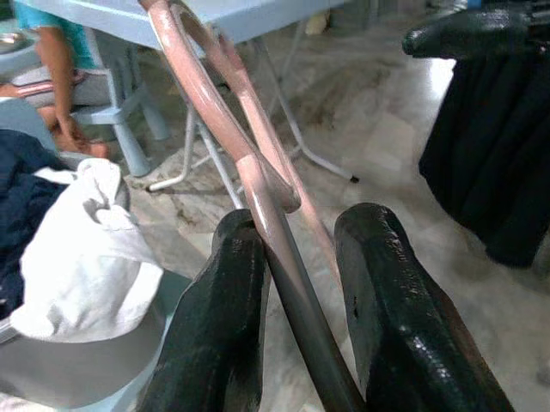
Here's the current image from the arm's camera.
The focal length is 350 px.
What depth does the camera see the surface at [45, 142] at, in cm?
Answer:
63.2 cm, roughly.
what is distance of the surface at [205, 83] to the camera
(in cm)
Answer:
It's 8.9 cm away.
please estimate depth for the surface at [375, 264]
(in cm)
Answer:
The depth is 6.7 cm.
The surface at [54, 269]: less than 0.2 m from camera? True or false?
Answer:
False.
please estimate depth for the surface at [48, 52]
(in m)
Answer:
Roughly 1.090 m.
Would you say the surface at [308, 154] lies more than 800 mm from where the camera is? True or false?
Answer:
True.
